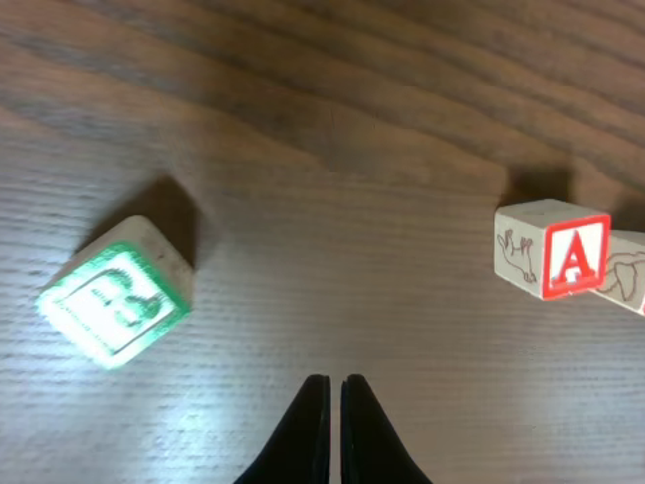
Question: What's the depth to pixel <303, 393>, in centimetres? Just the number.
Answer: 8.3

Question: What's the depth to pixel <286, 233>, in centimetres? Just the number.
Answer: 16.2

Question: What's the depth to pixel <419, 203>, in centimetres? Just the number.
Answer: 17.2

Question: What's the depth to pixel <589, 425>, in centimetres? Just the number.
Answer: 23.6

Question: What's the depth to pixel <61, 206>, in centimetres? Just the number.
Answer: 14.0

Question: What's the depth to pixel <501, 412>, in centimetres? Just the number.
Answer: 21.6

